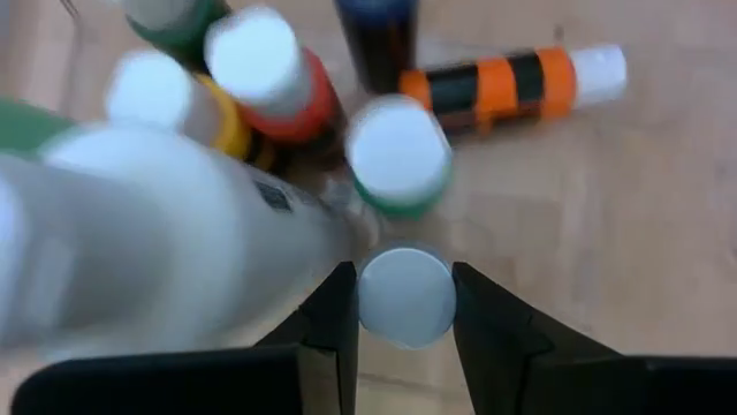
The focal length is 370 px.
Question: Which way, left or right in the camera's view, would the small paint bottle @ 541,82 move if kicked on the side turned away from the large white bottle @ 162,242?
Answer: Left

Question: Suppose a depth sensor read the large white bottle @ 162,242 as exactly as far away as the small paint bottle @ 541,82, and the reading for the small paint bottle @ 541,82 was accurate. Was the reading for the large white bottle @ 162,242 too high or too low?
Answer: Too high

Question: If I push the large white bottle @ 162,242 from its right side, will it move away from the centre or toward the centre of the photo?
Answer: Away from the centre

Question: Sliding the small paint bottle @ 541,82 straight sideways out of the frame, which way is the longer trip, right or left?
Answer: Left

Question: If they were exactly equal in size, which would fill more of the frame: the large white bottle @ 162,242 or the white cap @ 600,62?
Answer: The large white bottle

